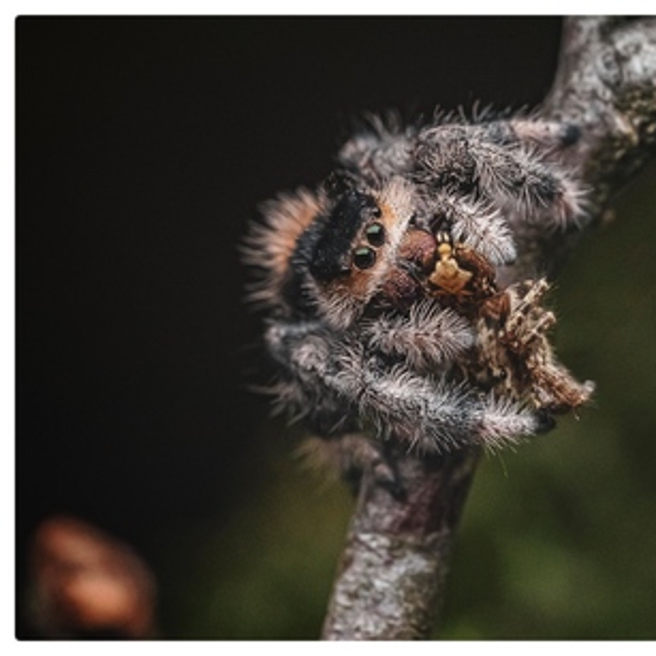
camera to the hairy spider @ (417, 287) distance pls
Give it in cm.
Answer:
around 6.9 centimetres
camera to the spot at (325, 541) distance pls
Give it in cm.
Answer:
around 9.5 centimetres
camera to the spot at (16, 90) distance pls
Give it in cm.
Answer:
around 8.1 centimetres
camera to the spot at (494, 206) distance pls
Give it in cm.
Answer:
around 7.1 centimetres
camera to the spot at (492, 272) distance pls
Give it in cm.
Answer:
around 6.9 centimetres
